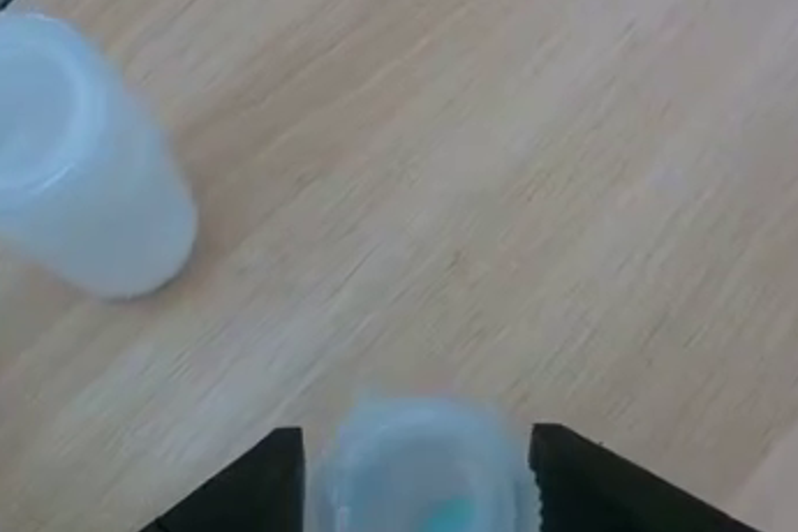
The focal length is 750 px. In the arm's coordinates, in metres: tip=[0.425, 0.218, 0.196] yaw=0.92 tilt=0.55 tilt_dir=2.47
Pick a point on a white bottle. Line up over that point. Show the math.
White bottle: at (33, 142)
Going straight down, the gripper lands at: (393, 469)
Gap right in the image ≈ -0.055 m
Gap up in the image ≈ 0.044 m
Image right, in the arm's axes = (cos(yaw), sin(yaw)) = (cos(0.92), sin(0.92)) = (0.606, 0.796)
Image up, in the arm's axes = (-sin(yaw), cos(yaw)) = (-0.796, 0.606)
Move = gap right × image right + gap up × image up = -0.055 × (0.606, 0.796) + 0.044 × (-0.796, 0.606) = (-0.068, -0.017) m
Goal = tip + move = (0.425, 0.218) + (-0.068, -0.017) = (0.357, 0.201) m
Length of the move = √((-0.068)² + (-0.017)²) = 0.070 m
Lined up already (within 0.02 m)? 0.070 ≥ 0.02, so no
